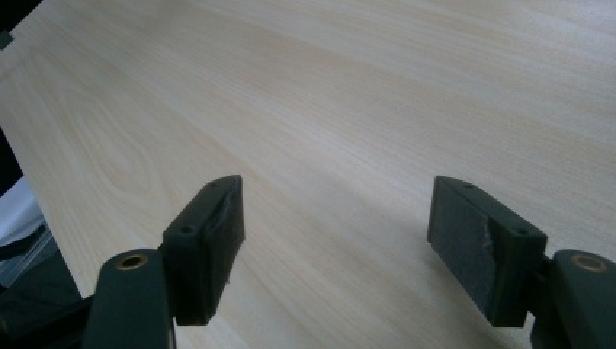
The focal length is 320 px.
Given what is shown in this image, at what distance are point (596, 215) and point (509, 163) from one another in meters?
0.03

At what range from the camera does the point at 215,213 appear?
0.08 meters

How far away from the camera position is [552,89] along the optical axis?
13.0 cm

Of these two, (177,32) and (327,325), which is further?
(177,32)

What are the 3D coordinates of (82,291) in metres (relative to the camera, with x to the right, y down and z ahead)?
(-0.125, 0.065, 0.174)

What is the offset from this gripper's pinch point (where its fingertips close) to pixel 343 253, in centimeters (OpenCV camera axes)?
(0.6, 2.7, 2.0)

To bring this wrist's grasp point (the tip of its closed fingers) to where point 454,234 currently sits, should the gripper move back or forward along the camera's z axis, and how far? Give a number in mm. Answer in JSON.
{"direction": "back", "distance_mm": 27}

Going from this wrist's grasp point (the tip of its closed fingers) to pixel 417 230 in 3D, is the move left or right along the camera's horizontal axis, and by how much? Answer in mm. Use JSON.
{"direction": "right", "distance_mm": 35}

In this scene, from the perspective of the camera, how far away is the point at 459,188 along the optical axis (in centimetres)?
8.6

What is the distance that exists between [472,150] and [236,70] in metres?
0.15

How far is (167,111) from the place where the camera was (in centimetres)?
21.5

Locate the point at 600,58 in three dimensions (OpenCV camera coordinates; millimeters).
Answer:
(120, -47, 129)

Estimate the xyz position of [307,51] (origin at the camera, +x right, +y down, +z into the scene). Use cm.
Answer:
(0.0, -7.4, 19.1)

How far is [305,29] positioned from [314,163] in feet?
0.32

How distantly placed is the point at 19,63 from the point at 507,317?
471 millimetres

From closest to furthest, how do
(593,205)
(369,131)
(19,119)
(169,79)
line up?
(593,205)
(369,131)
(169,79)
(19,119)

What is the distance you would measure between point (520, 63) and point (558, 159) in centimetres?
4.9

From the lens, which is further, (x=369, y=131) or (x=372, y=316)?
(x=369, y=131)

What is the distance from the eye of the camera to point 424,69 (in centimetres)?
15.7

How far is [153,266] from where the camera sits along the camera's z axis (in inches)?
2.49

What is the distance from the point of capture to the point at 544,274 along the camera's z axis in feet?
0.21

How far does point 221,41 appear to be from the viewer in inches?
8.92

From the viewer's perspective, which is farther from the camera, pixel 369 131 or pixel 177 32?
pixel 177 32

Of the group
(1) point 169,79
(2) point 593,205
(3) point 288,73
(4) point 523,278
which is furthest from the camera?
(1) point 169,79

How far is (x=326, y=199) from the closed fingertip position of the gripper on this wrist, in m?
0.03

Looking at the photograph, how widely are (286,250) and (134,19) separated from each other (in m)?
0.28

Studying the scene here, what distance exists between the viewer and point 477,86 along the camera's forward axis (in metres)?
0.14
